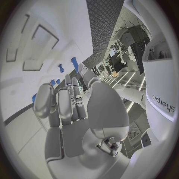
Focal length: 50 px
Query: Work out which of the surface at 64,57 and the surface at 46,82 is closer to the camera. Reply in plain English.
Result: Closer: the surface at 64,57
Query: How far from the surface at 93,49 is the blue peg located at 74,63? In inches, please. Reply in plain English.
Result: 4.8 inches
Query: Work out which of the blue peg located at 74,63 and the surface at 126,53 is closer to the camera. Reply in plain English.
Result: I'd say the blue peg located at 74,63.
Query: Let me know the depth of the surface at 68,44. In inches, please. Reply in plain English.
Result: Close to 3.9 inches.
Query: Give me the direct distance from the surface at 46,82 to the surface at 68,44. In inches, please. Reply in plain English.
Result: ~5.4 inches
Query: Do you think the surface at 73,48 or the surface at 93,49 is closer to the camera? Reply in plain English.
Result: The surface at 73,48, by the look of it.
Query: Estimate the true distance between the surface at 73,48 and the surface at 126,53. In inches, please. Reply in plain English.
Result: Estimated: 99.4 inches.
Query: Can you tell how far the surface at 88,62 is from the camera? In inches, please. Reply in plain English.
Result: Approximately 13.2 inches.
